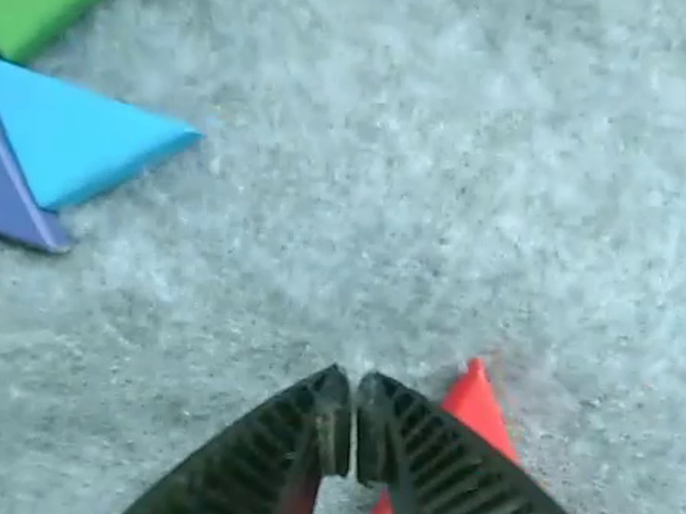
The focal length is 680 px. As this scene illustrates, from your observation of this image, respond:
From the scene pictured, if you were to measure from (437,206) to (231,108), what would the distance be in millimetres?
49

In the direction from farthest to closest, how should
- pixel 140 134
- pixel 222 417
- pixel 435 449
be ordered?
pixel 222 417 → pixel 140 134 → pixel 435 449

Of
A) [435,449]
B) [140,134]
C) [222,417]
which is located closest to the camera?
[435,449]

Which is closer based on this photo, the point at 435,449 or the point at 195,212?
the point at 435,449

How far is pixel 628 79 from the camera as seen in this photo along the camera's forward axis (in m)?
0.149

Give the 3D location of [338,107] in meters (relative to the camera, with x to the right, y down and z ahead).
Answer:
(-0.001, -0.032, 0.148)

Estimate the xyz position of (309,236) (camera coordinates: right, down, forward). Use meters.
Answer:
(-0.007, -0.005, 0.153)

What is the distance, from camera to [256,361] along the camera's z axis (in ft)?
0.529

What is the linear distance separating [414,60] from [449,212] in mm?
34

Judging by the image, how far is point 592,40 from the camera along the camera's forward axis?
5.77 inches

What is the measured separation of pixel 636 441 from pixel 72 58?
15.9cm

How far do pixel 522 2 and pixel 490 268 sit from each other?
0.058 metres

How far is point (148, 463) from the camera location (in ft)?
0.550

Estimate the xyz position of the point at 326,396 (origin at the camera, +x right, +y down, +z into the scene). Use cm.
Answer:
(-0.3, 2.3, 11.3)

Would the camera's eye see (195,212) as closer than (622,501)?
Yes

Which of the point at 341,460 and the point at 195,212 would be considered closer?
the point at 341,460

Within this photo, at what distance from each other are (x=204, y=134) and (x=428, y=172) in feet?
0.160

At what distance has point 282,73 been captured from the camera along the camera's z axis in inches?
5.75

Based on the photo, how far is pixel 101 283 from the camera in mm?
156

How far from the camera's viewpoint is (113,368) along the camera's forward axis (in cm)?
16.1

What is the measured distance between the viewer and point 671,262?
15.8cm

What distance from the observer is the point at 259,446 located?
10.3 centimetres

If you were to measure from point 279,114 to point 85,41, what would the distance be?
4.1cm
